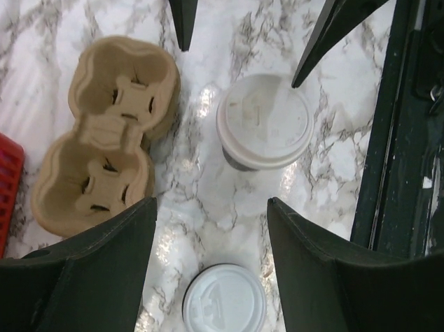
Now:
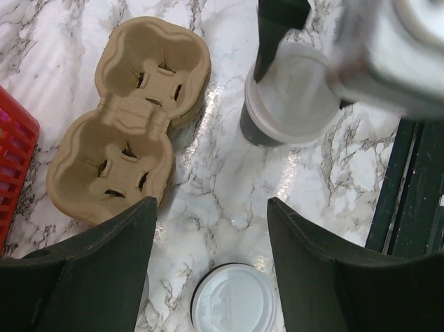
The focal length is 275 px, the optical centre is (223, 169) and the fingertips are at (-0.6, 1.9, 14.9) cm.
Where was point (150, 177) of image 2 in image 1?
[129, 189]
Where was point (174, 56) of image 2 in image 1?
[144, 70]
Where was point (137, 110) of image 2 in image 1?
[111, 127]
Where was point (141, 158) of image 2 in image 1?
[121, 171]
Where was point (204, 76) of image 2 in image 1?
[172, 87]
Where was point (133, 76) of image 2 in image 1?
[107, 94]
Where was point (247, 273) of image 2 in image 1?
[236, 273]
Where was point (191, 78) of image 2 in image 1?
[160, 90]
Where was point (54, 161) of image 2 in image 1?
[37, 183]
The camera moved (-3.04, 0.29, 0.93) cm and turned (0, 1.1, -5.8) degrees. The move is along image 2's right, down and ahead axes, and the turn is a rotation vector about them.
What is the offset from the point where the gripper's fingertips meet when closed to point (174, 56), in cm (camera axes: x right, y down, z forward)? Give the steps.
Match in image 1: (144, 70)
Lens distortion: small
With the camera's turn undone = (144, 70) rotated by (0, -1.1, 5.8) degrees = (149, 62)
Parallax in x = 149 - 174 = -25 px
Pixels from centre = 149 - 223 = -74 px
Depth = (focal length × move right - pixels from centre × move ahead) / parallax = (275 × (-3.04) - (-74) × 0.93) / (-25) = (-836 - (-68.82)) / (-25) = -767.18 / (-25) = 30.7 cm
Right of the camera ≈ -5.4 cm
Down from the camera ≈ -12.8 cm
Offset = (right, down, depth) - fingertips = (-5.4, -12.8, 30.7) - (-0.6, 1.9, 14.9) = (-4.8, -14.7, 15.8) cm
Between the fingers? no
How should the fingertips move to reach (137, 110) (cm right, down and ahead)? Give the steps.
Match in image 1: (111, 127)
Lens distortion: small
With the camera's turn undone = (111, 127) rotated by (0, -1.1, 5.8) degrees = (110, 115)
Parallax in x = 110 - 137 = -27 px
Pixels from centre = 110 - 223 = -113 px
Depth = (focal length × move right - pixels from centre × move ahead) / parallax = (275 × (-3.04) - (-113) × 0.93) / (-27) = (-836 - (-105.09)) / (-27) = -730.91 / (-27) = 27.1 cm
Right of the camera = (x - centre x) × depth / focal length = (137 - 223) × 27.1 / 275 = -8.5 cm
Down from the camera = (y - centre y) × depth / focal length = (110 - 169) × 27.1 / 275 = -5.8 cm
Offset = (right, down, depth) - fingertips = (-8.5, -5.8, 27.1) - (-0.6, 1.9, 14.9) = (-7.9, -7.7, 12.2) cm
Between the fingers? no
